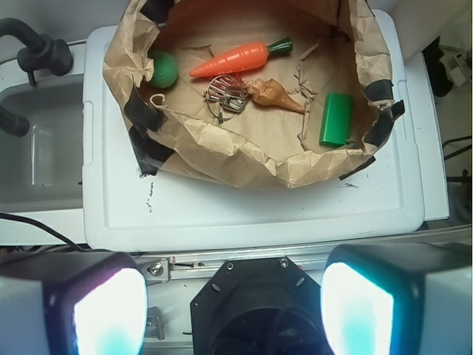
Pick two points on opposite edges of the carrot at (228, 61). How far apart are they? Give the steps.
Real size ≈ 12.4 cm
Endpoints: (191, 71), (292, 45)
Apparent size = √((292 - 191)² + (71 - 45)²) = 104 px
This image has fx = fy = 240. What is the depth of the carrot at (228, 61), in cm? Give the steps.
Depth = focal length × real size / apparent size = 240 × 12.4 / 104 = 28.6 cm
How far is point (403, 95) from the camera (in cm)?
29.0
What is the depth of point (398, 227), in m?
0.275
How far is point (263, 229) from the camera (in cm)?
27.6
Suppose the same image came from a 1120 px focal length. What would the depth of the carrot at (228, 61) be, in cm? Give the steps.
Depth = focal length × real size / apparent size = 1120 × 12.4 / 104 = 133.5 cm
